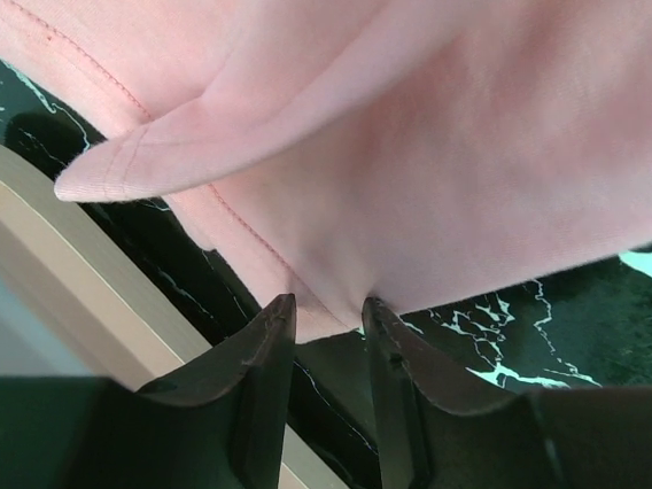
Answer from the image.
### Compute the depth of the point at column 133, row 149 in camera coordinates. In m, please. Reply in plain English.
The z-distance from the camera to the point at column 133, row 149 is 0.121 meters.

### What depth would a depth sensor at the camera report for the point at column 118, row 217? In m, please. Reply in plain English.
The point at column 118, row 217 appears at a camera distance of 0.218 meters.

### Along the viewing direction, how far away is the point at column 71, row 307? In m, please. Reply in plain English.
The point at column 71, row 307 has a depth from the camera of 0.249 meters.

### Need the closer of the point at column 203, row 442 and the point at column 308, row 59 to the camera. Reply in plain English.
The nearer to the camera, of the point at column 203, row 442 and the point at column 308, row 59, is the point at column 203, row 442.

### is the point at column 60, row 0 closer than 0.19 meters to the camera
(yes/no)
yes

### The point at column 599, row 362: less than 0.2 meters from camera? (yes/no)
yes

### Based on this photo, what's the distance between the point at column 599, row 362 and the point at column 60, row 0? In m, please. Reply in plain English.
Going straight from the point at column 599, row 362 to the point at column 60, row 0 covers 0.167 meters.

